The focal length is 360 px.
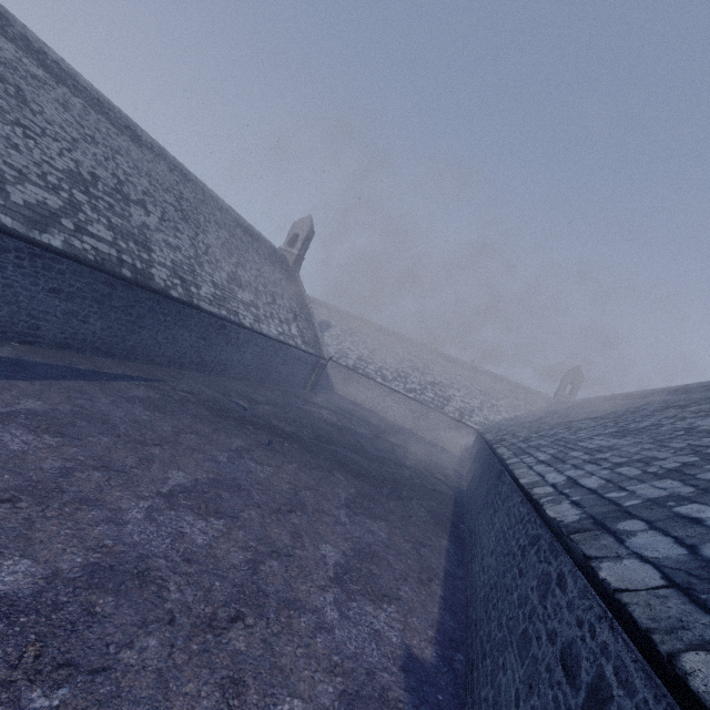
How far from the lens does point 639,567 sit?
8.62ft

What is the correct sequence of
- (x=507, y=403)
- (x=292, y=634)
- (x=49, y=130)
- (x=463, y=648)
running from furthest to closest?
(x=507, y=403)
(x=49, y=130)
(x=463, y=648)
(x=292, y=634)

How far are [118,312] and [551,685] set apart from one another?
45.8ft

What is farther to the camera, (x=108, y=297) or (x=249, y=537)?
(x=108, y=297)

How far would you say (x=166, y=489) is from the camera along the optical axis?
21.1 ft

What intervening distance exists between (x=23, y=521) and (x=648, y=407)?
1644cm

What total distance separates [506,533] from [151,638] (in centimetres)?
581

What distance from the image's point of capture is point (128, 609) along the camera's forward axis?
3922mm

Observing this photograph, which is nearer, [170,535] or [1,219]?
[170,535]

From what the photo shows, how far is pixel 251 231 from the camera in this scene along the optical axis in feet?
79.8

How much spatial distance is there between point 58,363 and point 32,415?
152 inches

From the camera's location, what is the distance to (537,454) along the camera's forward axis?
8.95 metres

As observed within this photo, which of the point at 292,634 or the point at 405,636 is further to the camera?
the point at 405,636

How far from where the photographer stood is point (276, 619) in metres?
4.73

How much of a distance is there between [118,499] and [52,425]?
253 centimetres

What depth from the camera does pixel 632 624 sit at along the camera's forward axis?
2.13 metres

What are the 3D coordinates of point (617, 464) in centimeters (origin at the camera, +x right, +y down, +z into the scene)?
(423, 176, 573)

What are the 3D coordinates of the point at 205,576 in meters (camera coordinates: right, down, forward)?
(-2.06, 3.05, 4.89)

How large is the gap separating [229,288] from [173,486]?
42.7 feet

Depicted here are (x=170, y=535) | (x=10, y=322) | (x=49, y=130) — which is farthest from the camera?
(x=49, y=130)

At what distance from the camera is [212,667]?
3.73 m

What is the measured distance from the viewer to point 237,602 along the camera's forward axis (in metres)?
4.70

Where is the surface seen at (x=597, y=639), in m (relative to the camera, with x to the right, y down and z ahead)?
(1.85, 2.17, 2.70)
